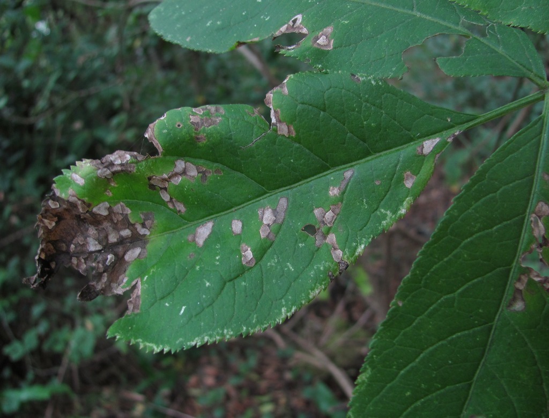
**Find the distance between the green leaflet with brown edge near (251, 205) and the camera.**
6 inches

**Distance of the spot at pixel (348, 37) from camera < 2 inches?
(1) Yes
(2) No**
(2) No

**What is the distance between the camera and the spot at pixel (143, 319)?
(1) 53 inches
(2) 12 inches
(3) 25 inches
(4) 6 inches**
(4) 6 inches

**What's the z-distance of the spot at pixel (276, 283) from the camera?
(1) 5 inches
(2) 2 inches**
(1) 5 inches

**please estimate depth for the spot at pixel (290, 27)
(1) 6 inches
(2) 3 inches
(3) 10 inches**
(1) 6 inches

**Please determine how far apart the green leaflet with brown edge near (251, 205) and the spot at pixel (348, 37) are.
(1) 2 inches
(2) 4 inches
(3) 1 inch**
(1) 2 inches

